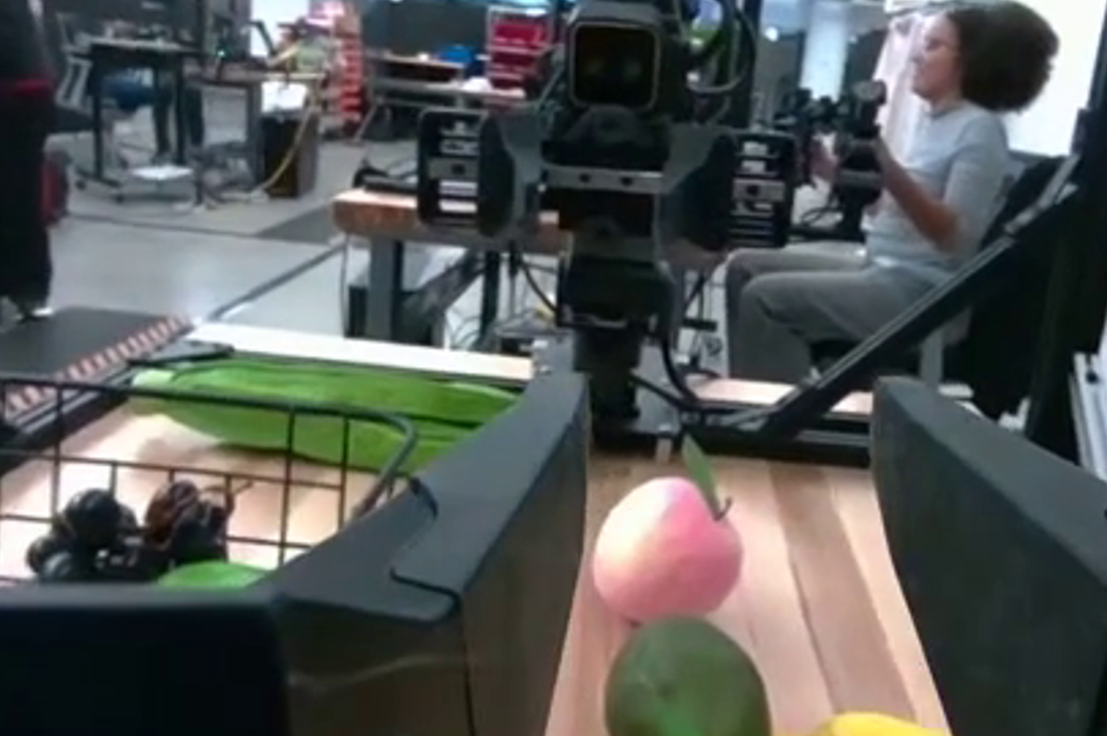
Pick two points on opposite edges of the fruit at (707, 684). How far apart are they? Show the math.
Actual size ≈ 6.6 cm
Edge pixels: (606, 684), (762, 684)
Apparent size = 762 - 606 = 156 px
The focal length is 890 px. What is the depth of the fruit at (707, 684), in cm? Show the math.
Depth = focal length · actual size / apparent size = 890 · 6.6 / 156 = 37.7 cm
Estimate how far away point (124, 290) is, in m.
3.531
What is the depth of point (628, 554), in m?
0.464
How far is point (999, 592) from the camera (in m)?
0.074
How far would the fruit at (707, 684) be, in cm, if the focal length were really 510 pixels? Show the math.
Depth = focal length · actual size / apparent size = 510 · 6.6 / 156 = 21.6 cm
